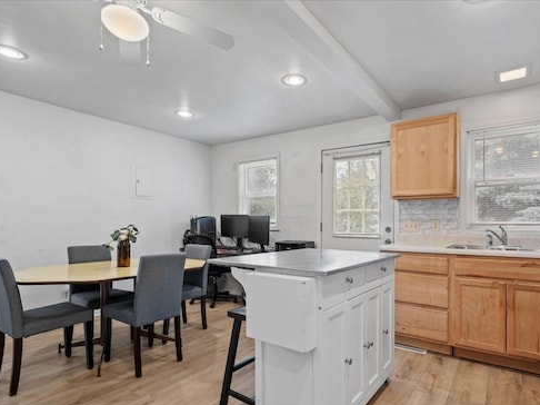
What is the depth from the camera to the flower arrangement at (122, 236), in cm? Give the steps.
Edges: (104, 244), (139, 233)
Real size across the view ≈ 34.1 cm
Apparent size = √((139 − 104)² + (244 − 233)²) = 37 px
Focal length ≈ 320 px
Depth = focal length × real size ÷ apparent size = 320 × 34.1 ÷ 37 = 294.9 cm
